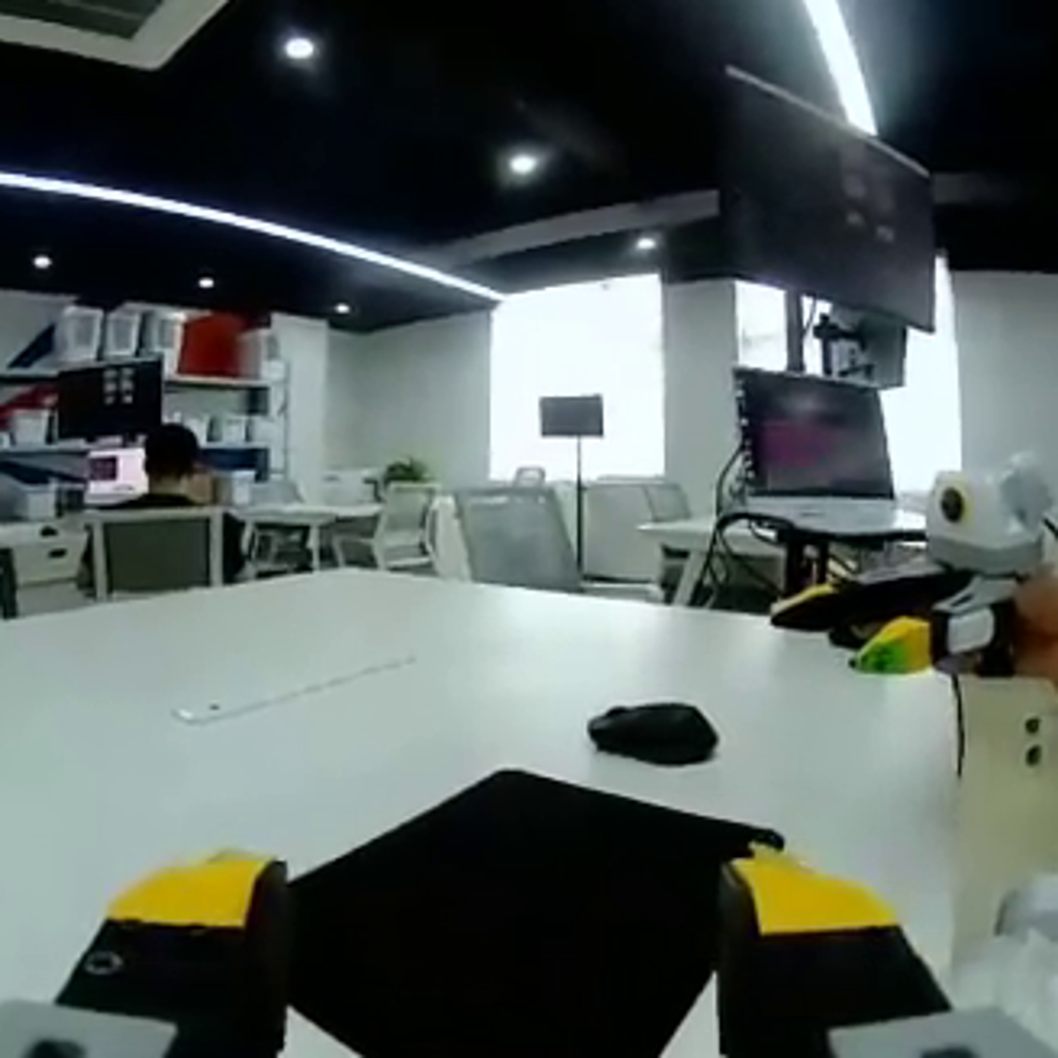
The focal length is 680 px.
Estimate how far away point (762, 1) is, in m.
1.912
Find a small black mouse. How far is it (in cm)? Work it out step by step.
Position in the image: (659, 733)
Edges: (591, 735), (714, 735)
Apparent size = 714 − 591 = 123 px
True size ≈ 9.4 cm
Distance from the camera = focal length × true size / apparent size = 680 × 9.4 / 123 = 52.0 cm
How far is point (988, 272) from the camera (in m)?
3.559
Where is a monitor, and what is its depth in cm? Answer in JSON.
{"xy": [808, 427], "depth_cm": 107.5}
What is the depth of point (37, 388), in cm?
416.8
